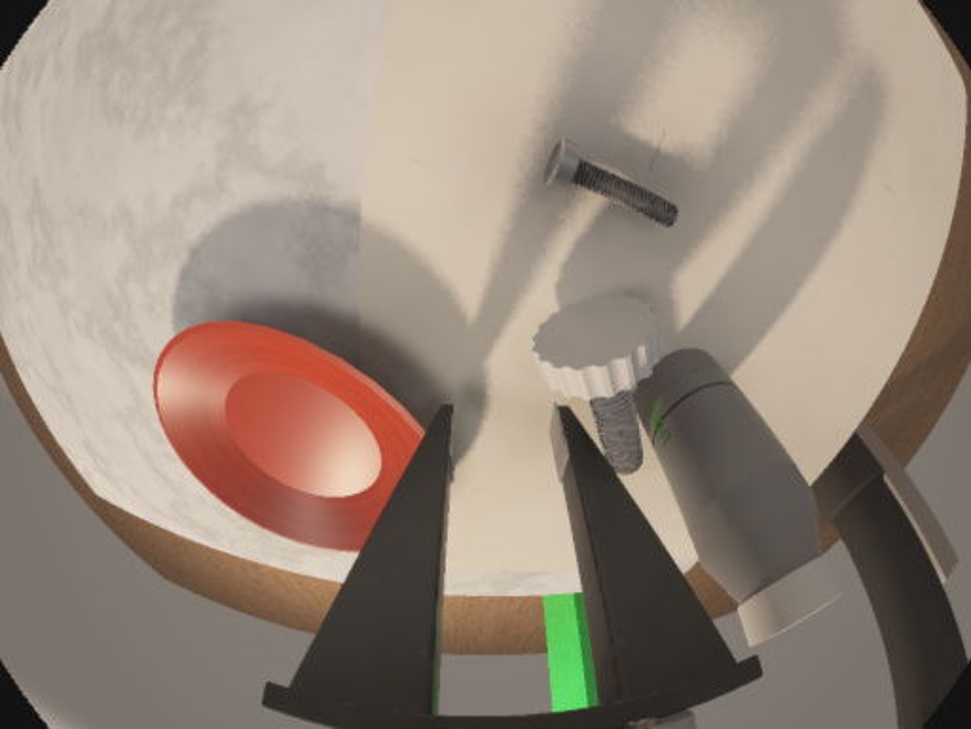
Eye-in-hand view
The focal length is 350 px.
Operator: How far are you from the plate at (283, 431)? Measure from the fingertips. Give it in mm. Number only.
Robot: 104
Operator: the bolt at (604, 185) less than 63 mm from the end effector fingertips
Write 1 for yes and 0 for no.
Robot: 0
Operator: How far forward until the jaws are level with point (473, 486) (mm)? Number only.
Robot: 15
